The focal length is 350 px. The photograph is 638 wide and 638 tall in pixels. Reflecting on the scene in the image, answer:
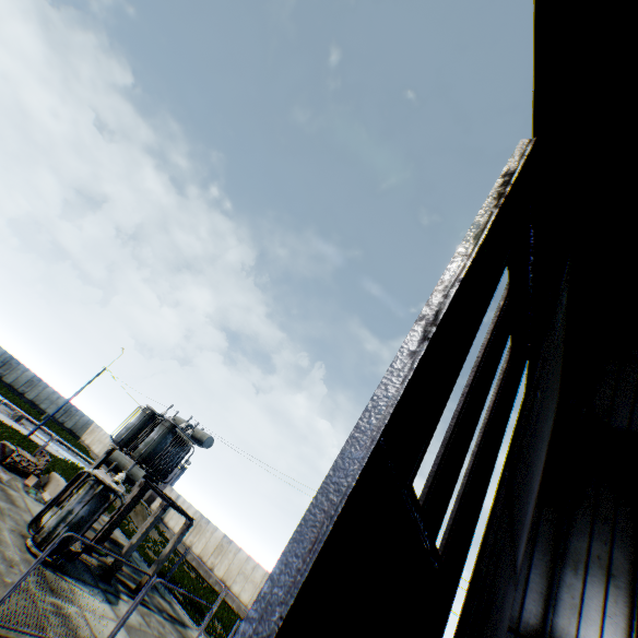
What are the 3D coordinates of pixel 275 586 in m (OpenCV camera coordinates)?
(-0.26, 1.59, 2.11)

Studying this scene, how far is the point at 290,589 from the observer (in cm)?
207

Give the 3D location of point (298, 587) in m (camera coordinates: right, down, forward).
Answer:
(-0.12, 1.56, 2.07)

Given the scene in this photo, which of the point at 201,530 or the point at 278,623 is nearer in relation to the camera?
the point at 278,623

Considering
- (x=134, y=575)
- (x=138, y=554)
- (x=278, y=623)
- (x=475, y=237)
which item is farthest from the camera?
(x=138, y=554)

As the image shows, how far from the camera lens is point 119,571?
673 inches

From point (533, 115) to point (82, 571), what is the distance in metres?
20.3

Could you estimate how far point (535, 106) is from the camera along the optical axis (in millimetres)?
5209

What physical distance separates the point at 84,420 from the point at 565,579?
207ft

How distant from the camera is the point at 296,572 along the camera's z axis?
6.96ft

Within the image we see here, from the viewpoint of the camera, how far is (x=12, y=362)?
4608 cm

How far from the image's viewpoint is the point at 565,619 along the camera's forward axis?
855 centimetres

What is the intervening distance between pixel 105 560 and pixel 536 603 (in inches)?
721

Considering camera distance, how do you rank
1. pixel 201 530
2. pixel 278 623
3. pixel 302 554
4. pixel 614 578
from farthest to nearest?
pixel 201 530 → pixel 614 578 → pixel 302 554 → pixel 278 623

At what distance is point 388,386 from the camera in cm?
291

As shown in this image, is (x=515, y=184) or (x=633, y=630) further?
(x=633, y=630)

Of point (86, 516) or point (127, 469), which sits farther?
point (127, 469)

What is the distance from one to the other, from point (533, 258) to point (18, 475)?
25078 mm

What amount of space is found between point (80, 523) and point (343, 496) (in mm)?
15516

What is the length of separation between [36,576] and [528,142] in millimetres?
17445

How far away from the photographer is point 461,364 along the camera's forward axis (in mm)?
4206

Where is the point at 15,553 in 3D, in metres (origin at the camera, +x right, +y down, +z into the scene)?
(-10.00, 7.72, 11.38)

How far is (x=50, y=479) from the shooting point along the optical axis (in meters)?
20.0
